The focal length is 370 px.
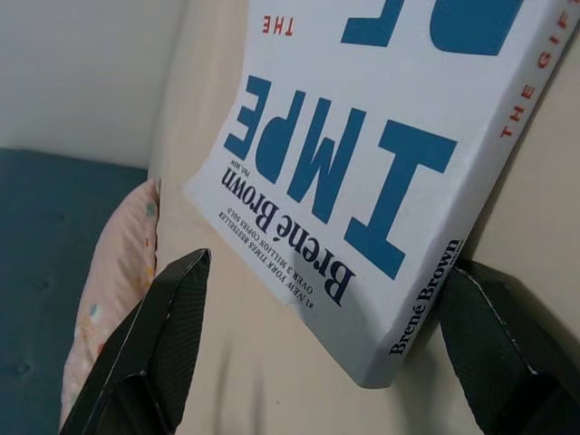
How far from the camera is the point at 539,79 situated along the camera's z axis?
0.077 metres

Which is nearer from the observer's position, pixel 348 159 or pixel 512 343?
pixel 512 343

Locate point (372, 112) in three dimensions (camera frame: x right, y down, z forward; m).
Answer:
(0.024, -0.029, 0.107)

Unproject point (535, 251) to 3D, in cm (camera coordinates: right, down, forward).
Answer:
(5.4, 0.9, 8.1)

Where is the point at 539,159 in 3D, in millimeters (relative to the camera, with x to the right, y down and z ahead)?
(57, -12, 83)

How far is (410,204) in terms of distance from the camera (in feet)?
0.294

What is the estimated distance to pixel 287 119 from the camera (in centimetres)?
14.3

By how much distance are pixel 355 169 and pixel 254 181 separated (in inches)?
2.18

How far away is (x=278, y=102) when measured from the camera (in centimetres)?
14.9

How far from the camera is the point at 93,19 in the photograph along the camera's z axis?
0.846 metres

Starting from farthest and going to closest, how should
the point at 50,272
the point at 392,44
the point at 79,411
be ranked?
the point at 50,272 > the point at 392,44 > the point at 79,411

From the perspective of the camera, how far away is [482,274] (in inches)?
3.28

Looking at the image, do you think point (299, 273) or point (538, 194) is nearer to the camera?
point (538, 194)

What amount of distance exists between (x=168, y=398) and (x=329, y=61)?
11.1 cm

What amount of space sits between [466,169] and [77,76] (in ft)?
3.504

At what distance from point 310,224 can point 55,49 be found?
1023 millimetres

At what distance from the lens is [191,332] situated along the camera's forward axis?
0.285 feet

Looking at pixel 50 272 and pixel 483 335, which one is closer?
pixel 483 335

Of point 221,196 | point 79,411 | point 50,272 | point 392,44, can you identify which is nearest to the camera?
point 79,411

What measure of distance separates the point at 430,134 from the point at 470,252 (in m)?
0.032

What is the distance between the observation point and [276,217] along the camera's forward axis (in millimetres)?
143

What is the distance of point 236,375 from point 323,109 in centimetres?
15.9

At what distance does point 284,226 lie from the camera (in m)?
0.139
